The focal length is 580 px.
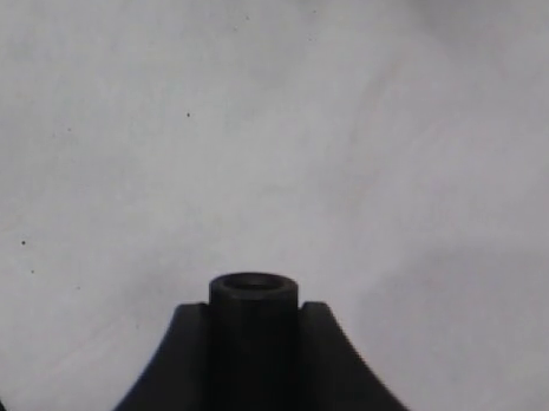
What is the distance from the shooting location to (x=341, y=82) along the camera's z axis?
302 mm

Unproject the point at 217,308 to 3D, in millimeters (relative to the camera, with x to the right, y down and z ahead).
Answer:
(-11, 19, 109)

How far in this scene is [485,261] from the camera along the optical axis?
305mm

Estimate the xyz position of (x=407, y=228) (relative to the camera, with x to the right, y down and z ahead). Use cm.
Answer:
(6.8, 1.1, 30.1)

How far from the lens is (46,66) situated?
11.13 inches

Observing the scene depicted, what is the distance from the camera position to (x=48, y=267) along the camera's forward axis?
276mm

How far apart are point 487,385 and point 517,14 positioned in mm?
195

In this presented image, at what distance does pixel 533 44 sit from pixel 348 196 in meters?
0.13

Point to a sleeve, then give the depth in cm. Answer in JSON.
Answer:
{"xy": [253, 372], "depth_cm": 10.7}

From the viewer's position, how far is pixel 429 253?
301 mm

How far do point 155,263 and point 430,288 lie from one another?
0.14 metres

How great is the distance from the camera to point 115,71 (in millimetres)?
287

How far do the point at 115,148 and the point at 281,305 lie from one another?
200mm

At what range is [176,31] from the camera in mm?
292

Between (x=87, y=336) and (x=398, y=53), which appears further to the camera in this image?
(x=398, y=53)

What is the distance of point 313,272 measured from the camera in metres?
0.29
